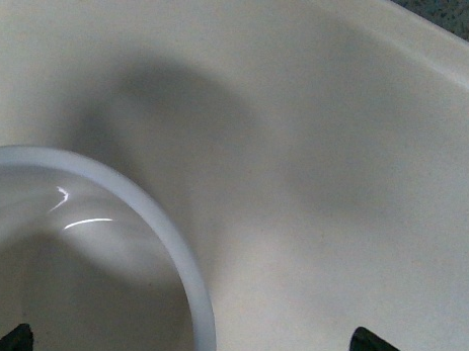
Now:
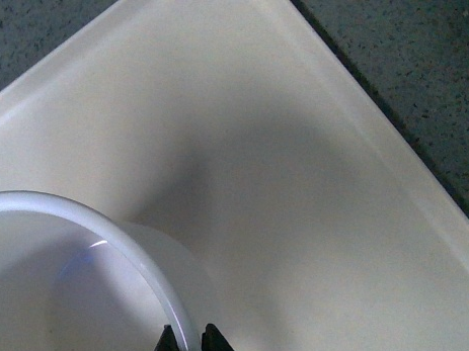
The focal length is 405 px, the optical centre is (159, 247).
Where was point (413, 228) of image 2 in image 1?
[399, 71]
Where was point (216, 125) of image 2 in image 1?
[146, 54]
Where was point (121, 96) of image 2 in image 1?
[28, 67]
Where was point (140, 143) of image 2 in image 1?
[72, 107]
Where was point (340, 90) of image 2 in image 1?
out of view
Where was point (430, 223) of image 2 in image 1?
[413, 58]
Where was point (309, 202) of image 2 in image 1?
[281, 91]
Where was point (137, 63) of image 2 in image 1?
[31, 25]
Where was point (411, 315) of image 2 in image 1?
[439, 160]
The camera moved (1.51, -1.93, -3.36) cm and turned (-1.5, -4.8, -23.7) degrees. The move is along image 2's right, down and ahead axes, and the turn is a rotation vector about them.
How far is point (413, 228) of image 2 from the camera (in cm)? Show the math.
In image 1: (399, 71)
Lens distortion: small
Corrected for the turn = (399, 71) rotated by (1.5, 4.8, 23.7) degrees = (507, 174)
Disparity in x = 507 - 413 = 94 px
Pixels from centre = 507 - 159 = 348 px
Depth = (focal length * move right - pixels from centre * move ahead) / disparity = (405 * 1.51 - 348 * (-3.36)) / 94 = (611.55 - (-1169.28)) / 94 = 1780.83 / 94 = 18.9 cm
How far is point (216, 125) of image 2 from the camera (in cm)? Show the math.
In image 1: (146, 54)
Lens distortion: small
Corrected for the turn = (146, 54) rotated by (1.5, 4.8, 23.7) degrees = (262, 58)
Disparity in y = 58 - 125 = -67 px
Pixels from centre = 58 - 247 = -189 px
Depth = (focal length * move down - pixels from centre * move ahead) / disparity = (405 * (-1.93) - (-189) * (-3.36)) / (-67) = (-781.65 - 635.04) / (-67) = -1416.69 / (-67) = 21.1 cm
